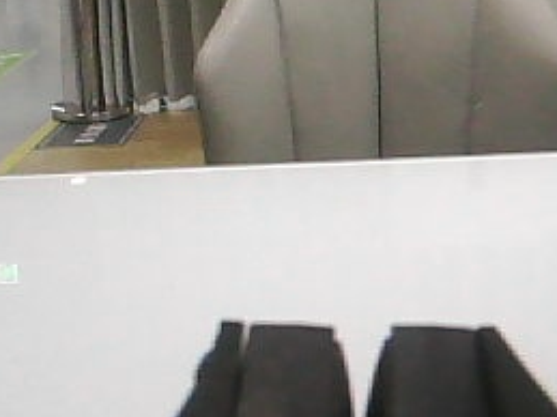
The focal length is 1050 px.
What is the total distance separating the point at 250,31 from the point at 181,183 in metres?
0.461

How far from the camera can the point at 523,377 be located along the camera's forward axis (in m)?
0.100

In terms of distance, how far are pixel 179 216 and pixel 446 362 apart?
0.717m

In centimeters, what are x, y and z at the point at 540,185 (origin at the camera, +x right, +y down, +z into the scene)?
(20.9, -1.8, 82.8)

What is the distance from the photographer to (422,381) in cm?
10.2

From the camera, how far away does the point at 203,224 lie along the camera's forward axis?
0.793 meters

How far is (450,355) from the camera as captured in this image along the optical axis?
0.345 feet

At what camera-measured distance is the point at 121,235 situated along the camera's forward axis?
2.572 feet

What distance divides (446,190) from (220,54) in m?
0.519

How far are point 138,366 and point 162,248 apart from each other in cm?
17.1

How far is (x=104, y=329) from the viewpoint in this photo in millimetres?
638

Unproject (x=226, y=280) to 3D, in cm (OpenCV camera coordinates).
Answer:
(-3.3, 4.6, 69.3)

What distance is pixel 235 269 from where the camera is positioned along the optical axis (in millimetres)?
711

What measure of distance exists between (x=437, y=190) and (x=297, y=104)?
21.39 inches

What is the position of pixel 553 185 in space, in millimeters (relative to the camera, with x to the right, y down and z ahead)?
(219, -18, 826)

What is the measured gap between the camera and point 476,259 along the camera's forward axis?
2.295ft

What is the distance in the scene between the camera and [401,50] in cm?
136.4
